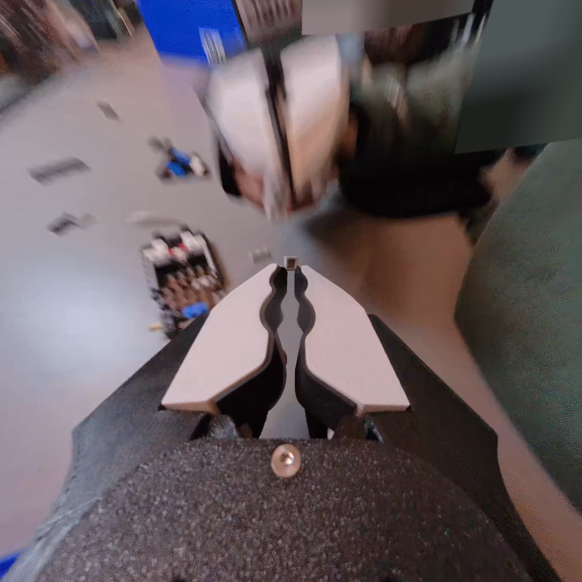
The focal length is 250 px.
Please report how much more distance separates the camera from pixel (62, 241) than from pixel (46, 394). Measure in metres. Roughly is fine. Digits only. -> 0.07
Is pixel (390, 558) nearer to the camera than the grey table at (76, 315), or the other way round? -> pixel (390, 558)
Estimate depth: pixel (393, 214). Measure in metres. Roughly is fine. Digits only. -> 0.26
